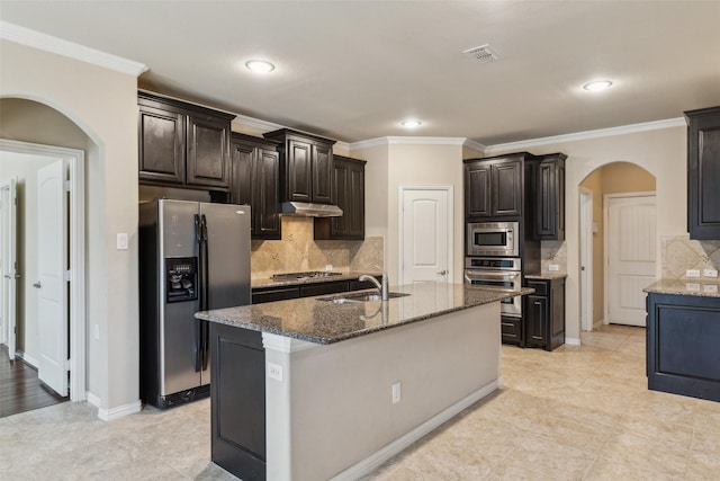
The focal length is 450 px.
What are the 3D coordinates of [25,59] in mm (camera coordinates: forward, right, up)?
(2895, -2149, 1163)

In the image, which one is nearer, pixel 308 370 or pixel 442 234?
pixel 308 370

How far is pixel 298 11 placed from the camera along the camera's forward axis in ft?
8.64

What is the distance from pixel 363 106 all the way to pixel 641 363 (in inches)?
158

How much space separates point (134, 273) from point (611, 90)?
4333mm

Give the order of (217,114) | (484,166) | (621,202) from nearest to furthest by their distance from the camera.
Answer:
(217,114), (484,166), (621,202)

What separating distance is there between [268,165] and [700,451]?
4.25 m

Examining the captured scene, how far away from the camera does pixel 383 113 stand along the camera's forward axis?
475cm

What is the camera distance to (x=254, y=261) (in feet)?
16.6

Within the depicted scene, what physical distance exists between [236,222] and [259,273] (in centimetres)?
129

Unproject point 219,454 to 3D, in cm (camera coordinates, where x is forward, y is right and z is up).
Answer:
(261, -81, -124)

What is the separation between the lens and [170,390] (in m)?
3.49

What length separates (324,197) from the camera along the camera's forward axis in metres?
5.34

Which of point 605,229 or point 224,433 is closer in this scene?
point 224,433

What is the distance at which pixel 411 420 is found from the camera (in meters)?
2.93

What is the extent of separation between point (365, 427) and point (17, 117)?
3.38 metres

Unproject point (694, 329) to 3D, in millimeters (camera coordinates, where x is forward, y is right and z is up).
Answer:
(3816, 2833, -752)

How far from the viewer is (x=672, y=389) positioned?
3.89m

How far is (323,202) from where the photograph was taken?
5.34 metres

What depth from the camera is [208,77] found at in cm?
366

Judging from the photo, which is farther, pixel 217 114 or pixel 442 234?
pixel 442 234

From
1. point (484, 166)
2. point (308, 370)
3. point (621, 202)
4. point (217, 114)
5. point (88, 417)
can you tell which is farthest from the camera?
point (621, 202)

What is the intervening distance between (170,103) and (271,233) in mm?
1659
